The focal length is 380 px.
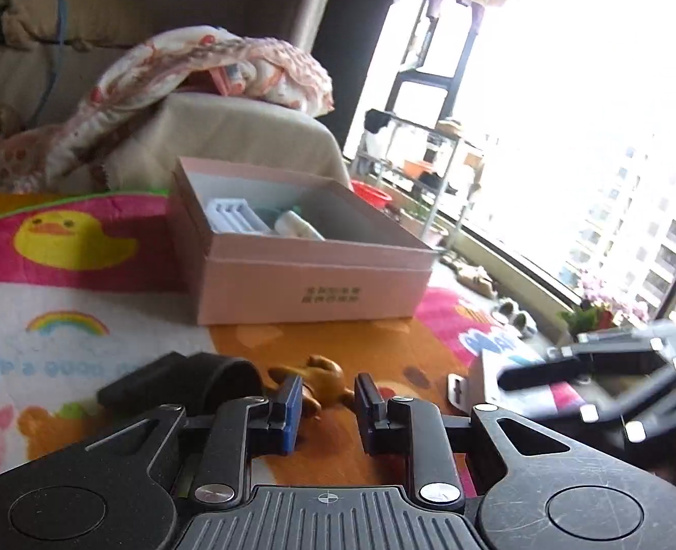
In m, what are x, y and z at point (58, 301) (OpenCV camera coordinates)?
(-0.184, 0.016, 0.203)

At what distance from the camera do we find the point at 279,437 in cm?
9.5

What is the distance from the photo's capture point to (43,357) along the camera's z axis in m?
0.16

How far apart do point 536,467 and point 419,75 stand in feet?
10.57

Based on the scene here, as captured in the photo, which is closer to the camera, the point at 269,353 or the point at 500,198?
the point at 269,353

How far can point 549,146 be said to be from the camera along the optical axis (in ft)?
6.96

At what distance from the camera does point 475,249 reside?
2286 millimetres

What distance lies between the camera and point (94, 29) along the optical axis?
0.69 meters

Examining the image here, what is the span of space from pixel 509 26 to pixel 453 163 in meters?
1.21

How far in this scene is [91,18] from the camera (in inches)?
26.36

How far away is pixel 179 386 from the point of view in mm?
154

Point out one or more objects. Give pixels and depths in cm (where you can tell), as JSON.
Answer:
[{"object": "rumpled patterned blanket", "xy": [172, 56], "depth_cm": 46.4}, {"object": "large window", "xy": [607, 131]}]

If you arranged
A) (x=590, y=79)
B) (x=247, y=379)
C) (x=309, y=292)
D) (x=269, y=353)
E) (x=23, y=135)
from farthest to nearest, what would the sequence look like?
(x=590, y=79), (x=23, y=135), (x=309, y=292), (x=269, y=353), (x=247, y=379)

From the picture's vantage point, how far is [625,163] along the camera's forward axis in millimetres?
1734

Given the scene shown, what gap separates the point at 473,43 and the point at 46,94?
269.3 centimetres

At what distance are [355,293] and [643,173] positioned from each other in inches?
90.62

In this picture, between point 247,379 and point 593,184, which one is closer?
point 247,379

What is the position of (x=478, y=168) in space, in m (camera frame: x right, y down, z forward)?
(0.853, -0.652, 2.156)
